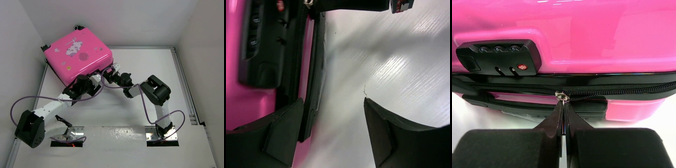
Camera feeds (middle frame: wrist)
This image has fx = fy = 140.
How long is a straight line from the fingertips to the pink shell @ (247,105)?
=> 7.9 centimeters
